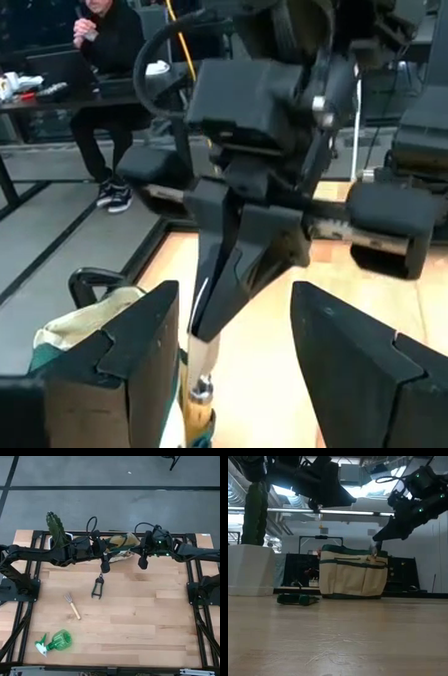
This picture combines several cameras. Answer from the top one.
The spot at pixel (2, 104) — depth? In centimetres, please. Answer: 207.1
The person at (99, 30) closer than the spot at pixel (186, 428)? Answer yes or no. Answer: no
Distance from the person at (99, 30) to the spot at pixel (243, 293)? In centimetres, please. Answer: 225.0
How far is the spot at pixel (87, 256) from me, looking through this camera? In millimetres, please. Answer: 2131
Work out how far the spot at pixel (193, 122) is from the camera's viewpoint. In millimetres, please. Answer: 200
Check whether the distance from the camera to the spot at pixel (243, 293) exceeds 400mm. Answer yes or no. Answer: no
